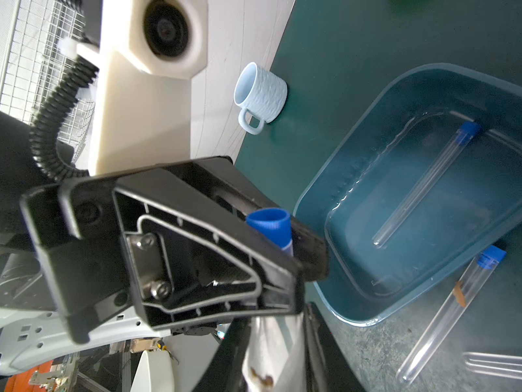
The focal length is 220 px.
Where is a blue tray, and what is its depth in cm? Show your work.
Pixel: (514, 166)
Endpoints: (371, 105), (479, 252)
Span in the image = √((479 − 371)² + (252 − 105)²) = 182 px
Physical span ≈ 16.2 cm
Distance from the camera = focal length × physical span ÷ span in the image = 220 × 16.2 ÷ 182 = 19.6 cm
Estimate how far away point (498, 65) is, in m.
0.228
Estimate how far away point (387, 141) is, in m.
0.285
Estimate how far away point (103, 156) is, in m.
0.101
